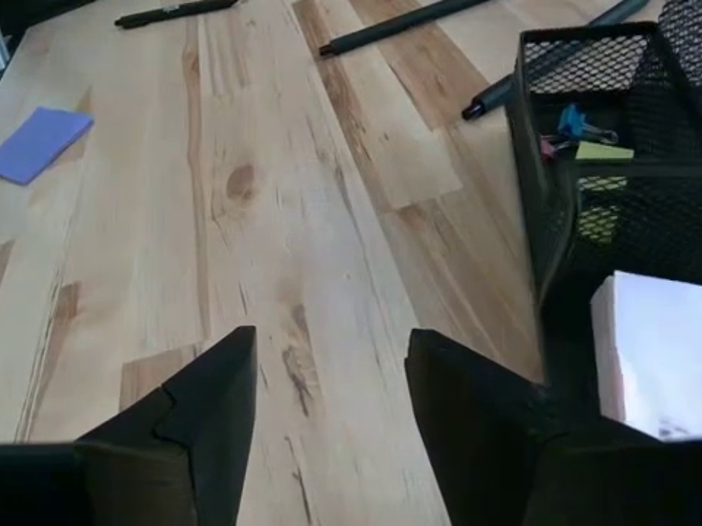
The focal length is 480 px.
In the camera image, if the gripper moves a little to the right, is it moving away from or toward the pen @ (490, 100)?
toward
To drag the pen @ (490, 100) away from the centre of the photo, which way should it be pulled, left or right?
right
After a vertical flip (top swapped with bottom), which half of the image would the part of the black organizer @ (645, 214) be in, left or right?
right
